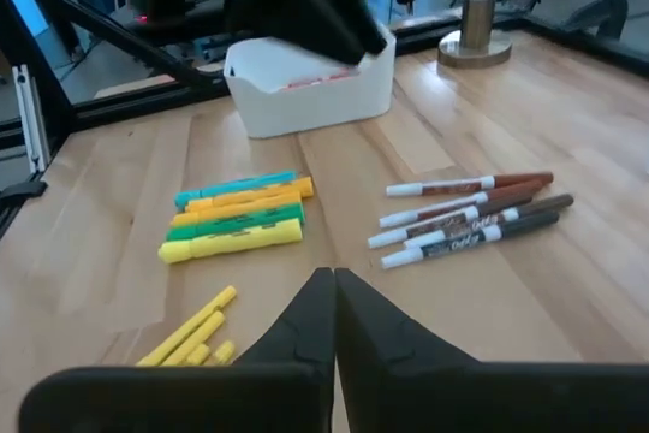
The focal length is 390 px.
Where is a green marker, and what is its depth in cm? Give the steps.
Position in the image: (226, 224)
Edges: (168, 231), (303, 212)
Size in pixels = sqrt((303 - 168)^2 + (231 - 212)^2) = 136 px
Real size: about 11.8 cm
Distance = focal length * real size / size in pixels = 390 * 11.8 / 136 = 33.8 cm
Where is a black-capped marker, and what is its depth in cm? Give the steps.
Position in the image: (496, 232)
Edges: (381, 262), (558, 216)
Size in pixels = sqrt((558 - 381)^2 + (262 - 216)^2) = 183 px
Real size: about 13.5 cm
Distance = focal length * real size / size in pixels = 390 * 13.5 / 183 = 28.8 cm
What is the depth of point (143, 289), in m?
0.313
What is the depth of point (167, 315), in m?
0.288
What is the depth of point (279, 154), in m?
0.438
